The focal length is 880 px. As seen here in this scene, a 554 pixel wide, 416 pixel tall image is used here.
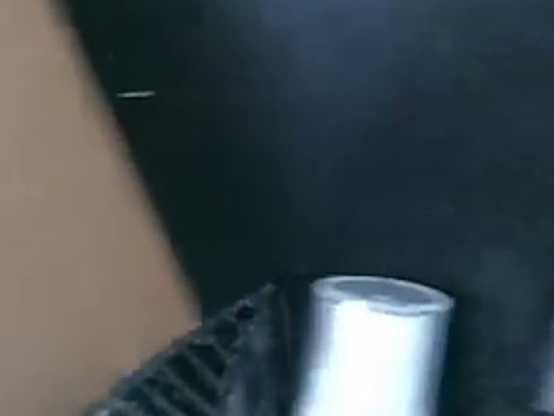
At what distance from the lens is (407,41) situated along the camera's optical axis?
0.116m

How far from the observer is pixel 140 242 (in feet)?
0.468

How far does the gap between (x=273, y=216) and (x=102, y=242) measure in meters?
0.026

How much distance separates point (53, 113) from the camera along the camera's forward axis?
136 mm

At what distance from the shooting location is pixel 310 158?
0.126 meters

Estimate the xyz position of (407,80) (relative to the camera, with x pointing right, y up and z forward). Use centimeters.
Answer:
(1.7, 1.7, 11.7)

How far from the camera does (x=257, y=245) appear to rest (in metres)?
0.136

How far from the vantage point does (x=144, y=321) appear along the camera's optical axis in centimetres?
13.9

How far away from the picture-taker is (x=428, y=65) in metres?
0.115

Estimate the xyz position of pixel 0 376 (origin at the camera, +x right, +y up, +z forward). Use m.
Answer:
(-0.035, -0.021, 0.115)

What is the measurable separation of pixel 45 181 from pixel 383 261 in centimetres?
5.0

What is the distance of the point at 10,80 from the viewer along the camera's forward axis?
0.430ft

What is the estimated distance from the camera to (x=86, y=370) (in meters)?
0.127

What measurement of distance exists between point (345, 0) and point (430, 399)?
5.7cm

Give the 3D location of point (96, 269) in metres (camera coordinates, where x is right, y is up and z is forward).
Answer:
(-0.027, -0.009, 0.134)

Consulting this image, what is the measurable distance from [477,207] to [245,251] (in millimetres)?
38

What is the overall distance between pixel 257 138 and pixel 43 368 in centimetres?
4.3

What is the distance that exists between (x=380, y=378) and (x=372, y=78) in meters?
0.041
